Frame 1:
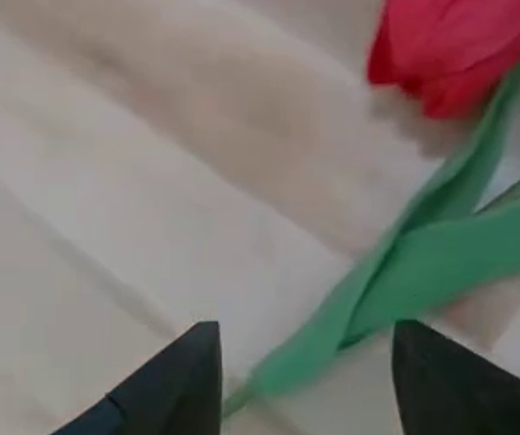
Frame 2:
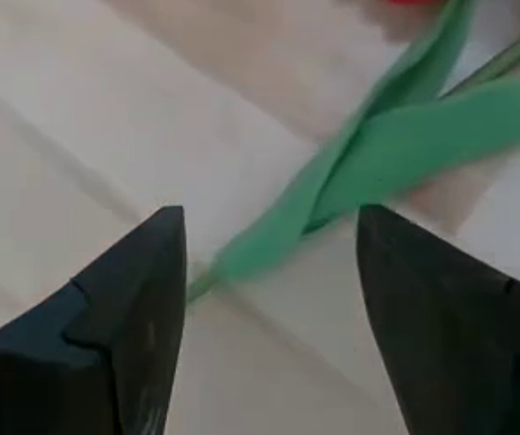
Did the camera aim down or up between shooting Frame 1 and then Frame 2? down
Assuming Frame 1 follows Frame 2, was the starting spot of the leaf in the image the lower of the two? no
